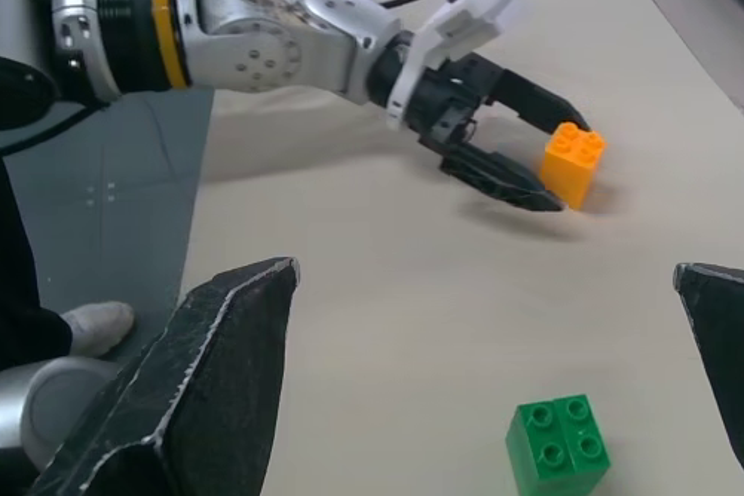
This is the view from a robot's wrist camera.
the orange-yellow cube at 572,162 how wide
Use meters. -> 0.032 m
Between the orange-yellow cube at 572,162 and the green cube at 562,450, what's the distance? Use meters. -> 0.173 m
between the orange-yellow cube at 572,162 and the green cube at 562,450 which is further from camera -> the orange-yellow cube
